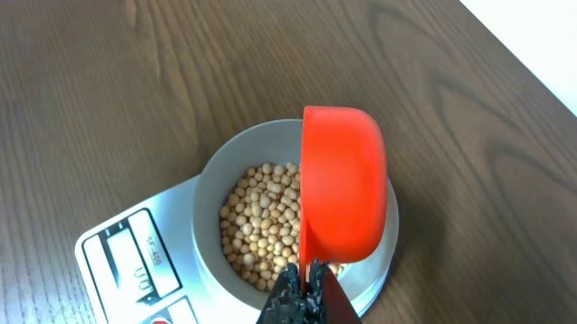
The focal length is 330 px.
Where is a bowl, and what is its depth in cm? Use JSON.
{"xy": [269, 142], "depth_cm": 22.0}
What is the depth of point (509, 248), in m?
0.276
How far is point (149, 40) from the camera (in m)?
0.334
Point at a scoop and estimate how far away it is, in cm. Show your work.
Location: (343, 144)
Endpoints: (301, 193), (386, 194)
Apparent span = √((386 - 301)² + (194 - 193)²) = 85 px
True span ≈ 2.7 cm
Distance from the camera = focal length · true span / apparent span = 330 · 2.7 / 85 = 10.5 cm
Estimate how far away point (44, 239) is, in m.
0.255
